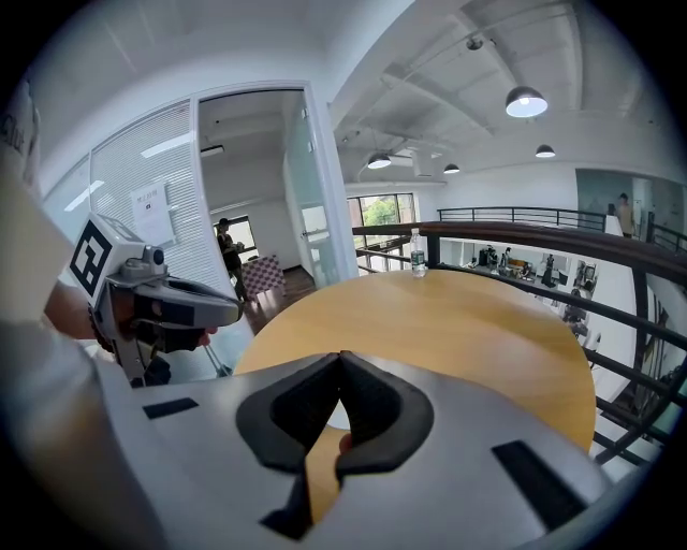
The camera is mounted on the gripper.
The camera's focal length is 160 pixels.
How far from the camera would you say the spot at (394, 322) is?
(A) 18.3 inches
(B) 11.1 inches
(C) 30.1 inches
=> A
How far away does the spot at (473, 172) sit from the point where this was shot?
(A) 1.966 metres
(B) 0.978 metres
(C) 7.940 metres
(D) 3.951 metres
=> D
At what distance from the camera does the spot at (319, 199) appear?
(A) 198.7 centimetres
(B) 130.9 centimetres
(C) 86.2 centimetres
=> B
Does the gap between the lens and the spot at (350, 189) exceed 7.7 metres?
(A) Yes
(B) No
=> B
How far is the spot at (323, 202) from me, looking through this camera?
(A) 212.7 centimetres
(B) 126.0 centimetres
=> B
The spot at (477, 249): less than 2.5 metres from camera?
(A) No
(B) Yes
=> A
